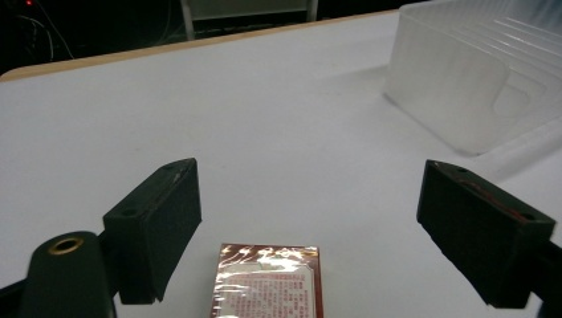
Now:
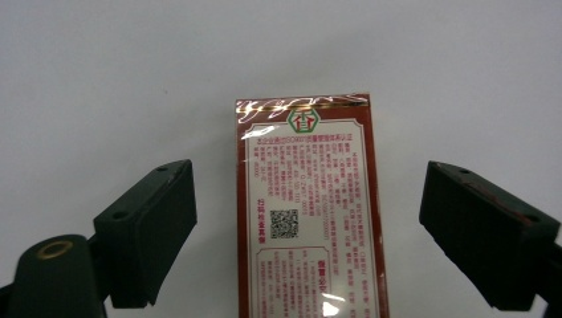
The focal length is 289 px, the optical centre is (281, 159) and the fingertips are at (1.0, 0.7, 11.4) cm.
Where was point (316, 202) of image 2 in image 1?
out of view
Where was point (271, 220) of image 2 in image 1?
out of view
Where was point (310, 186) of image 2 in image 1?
[269, 315]
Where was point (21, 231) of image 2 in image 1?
out of view
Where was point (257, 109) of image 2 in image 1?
[236, 250]
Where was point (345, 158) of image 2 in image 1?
[298, 294]
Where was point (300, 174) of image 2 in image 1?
[262, 304]
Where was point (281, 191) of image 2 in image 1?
[245, 317]
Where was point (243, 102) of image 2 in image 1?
[227, 245]
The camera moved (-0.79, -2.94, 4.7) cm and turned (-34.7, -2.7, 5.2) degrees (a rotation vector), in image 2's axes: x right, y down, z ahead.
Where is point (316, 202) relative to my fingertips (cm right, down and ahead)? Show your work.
In image 1: out of view, so can't triangulate
Depth by eye ≈ 12.0 cm
Right of the camera = (x - centre x) * depth / focal length = (316 - 281) * 12.0 / 289 = 1.5 cm
Down from the camera = (y - centre y) * depth / focal length = (202 - 159) * 12.0 / 289 = 1.8 cm
Offset = (right, down, depth) - fingertips = (1.5, 1.8, 12.0) - (1.0, 0.7, 11.4) = (0.5, 1.1, 0.6) cm
Would the fingertips close on that exact spot? maybe
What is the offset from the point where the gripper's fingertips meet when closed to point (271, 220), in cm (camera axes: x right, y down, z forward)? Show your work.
In image 1: out of view, so can't triangulate
Depth by eye ≈ 11.9 cm
Right of the camera = (x - centre x) * depth / focal length = (271 - 281) * 11.9 / 289 = -0.4 cm
Down from the camera = (y - centre y) * depth / focal length = (220 - 159) * 11.9 / 289 = 2.5 cm
Offset = (right, down, depth) - fingertips = (-0.4, 2.5, 11.9) - (1.0, 0.7, 11.4) = (-1.4, 1.8, 0.5) cm
Would the fingertips close on that exact spot? no
